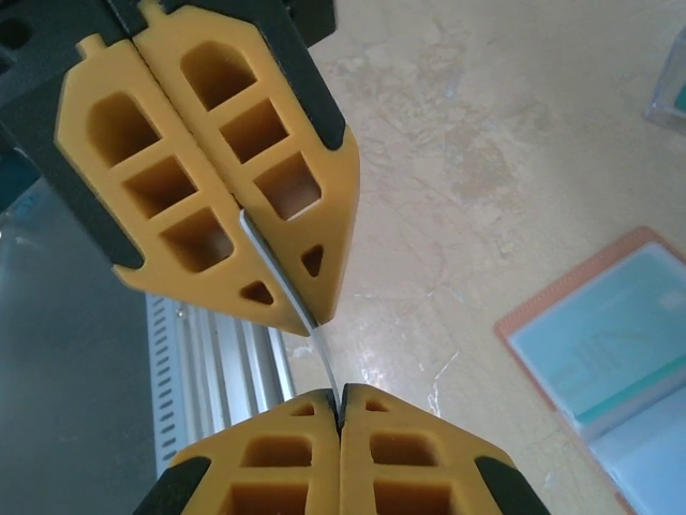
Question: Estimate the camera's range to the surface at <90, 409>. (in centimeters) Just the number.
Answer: 44.6

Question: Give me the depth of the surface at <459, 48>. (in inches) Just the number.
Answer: 14.0

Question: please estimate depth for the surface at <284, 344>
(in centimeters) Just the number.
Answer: 34.4

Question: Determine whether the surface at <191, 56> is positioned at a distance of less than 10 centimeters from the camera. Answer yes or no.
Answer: Yes

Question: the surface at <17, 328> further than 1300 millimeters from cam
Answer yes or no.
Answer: No

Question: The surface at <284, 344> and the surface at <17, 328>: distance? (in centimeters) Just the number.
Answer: 48.0

